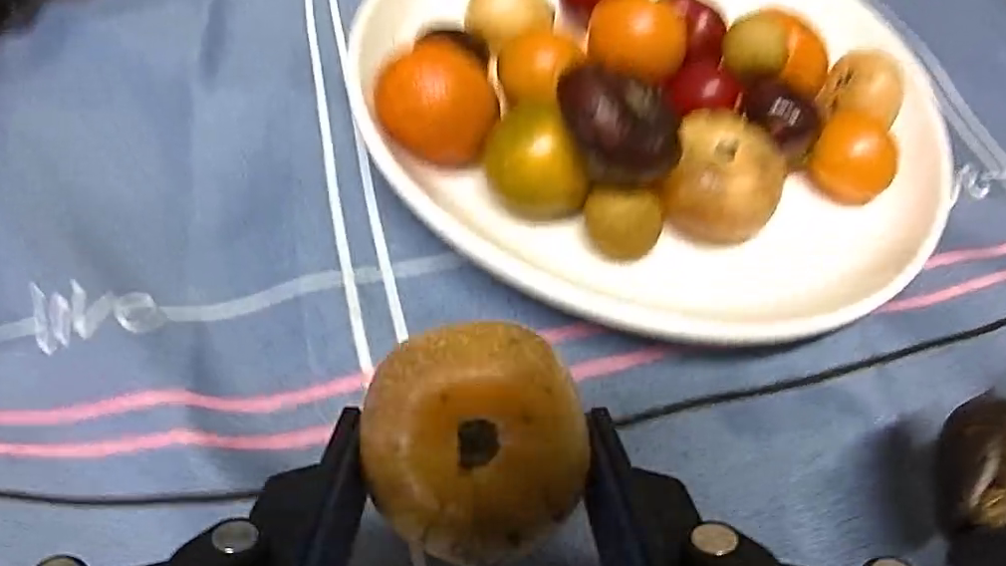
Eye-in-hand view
Suppose two copies of the white plate at x=823, y=265 slid sideways at the same speed in opposite directions. Which way, left or right, is the one that exits the photo first going? right
Is it correct to say that the brown fruit at x=474, y=435 sits nearer to the camera than the tan-orange round fruit at x=435, y=103? yes
If a depth cutoff kept only the closer of the brown fruit at x=474, y=435 and the tan-orange round fruit at x=435, y=103, would the brown fruit at x=474, y=435 be kept? yes
To crop the brown fruit at x=474, y=435 out of the photo while keeping the tan-orange round fruit at x=435, y=103, which edge should you trim from: bottom or top? bottom
